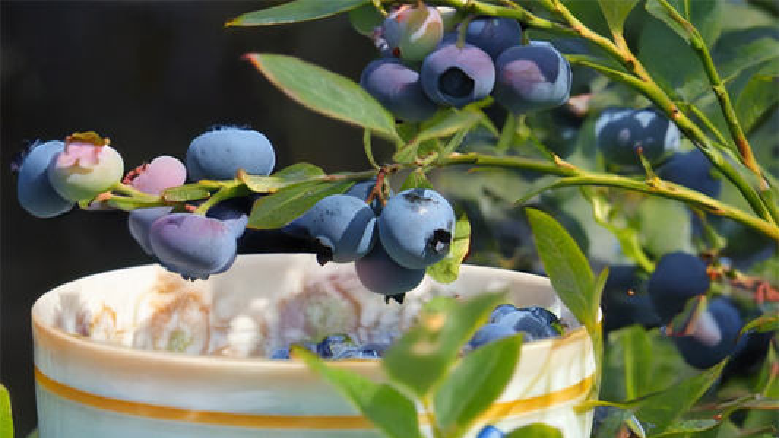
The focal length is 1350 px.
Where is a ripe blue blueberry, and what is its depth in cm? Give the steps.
Location: (230, 154)
Edge pixels: (184, 159), (272, 151)
Size in the image = √((272 - 184)² + (159 - 151)²) = 88 px
Actual size ≈ 1.6 cm
Distance = focal length · actual size / size in the image = 1350 · 1.6 / 88 = 24.5 cm
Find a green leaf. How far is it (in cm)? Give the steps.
Location: (326, 92)
Edge pixels: (247, 54), (398, 137)
Size in the image = √((398 - 247)² + (137 - 54)²) = 172 px
Actual size ≈ 2.6 cm
Distance = focal length · actual size / size in the image = 1350 · 2.6 / 172 = 20.4 cm
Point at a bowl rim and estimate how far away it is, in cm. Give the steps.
Location: (255, 364)
Edge pixels: (35, 342), (601, 320)
Size in the image = √((601 - 35)² + (342 - 320)²) = 566 px
Actual size ≈ 9.1 cm
Distance = focal length · actual size / size in the image = 1350 · 9.1 / 566 = 21.7 cm
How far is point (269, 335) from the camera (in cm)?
29.9
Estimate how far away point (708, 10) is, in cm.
28.6
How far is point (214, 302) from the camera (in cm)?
29.2
